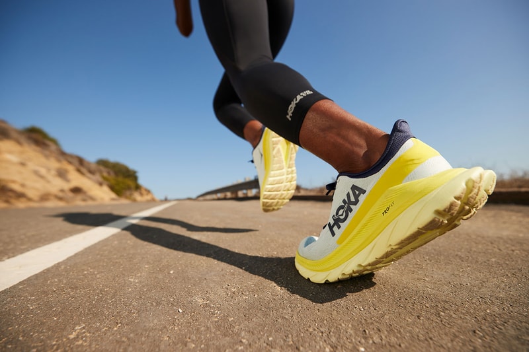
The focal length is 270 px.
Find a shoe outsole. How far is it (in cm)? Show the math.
Pixel: (416, 224)
Edge pixels: (317, 282), (494, 177)
Size in pixels = sqrt((494 - 317)^2 + (282 - 177)^2) = 206 px
Physical size ≈ 24.5 cm
Depth = focal length * physical size / size in pixels = 270 * 24.5 / 206 = 32.1 cm
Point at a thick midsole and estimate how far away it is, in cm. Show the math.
Pixel: (388, 216)
Edge pixels: (306, 269), (463, 168)
Size in pixels = sqrt((463 - 306)^2 + (269 - 168)^2) = 187 px
Physical size ≈ 24.9 cm
Depth = focal length * physical size / size in pixels = 270 * 24.9 / 187 = 36.0 cm
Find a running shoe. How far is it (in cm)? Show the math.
Pixel: (391, 209)
Edge pixels: (297, 269), (480, 168)
Size in pixels = sqrt((480 - 297)^2 + (269 - 168)^2) = 209 px
Physical size ≈ 27.7 cm
Depth = focal length * physical size / size in pixels = 270 * 27.7 / 209 = 35.8 cm
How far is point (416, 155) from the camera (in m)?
0.354
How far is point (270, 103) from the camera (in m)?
0.471
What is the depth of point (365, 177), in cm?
39.0
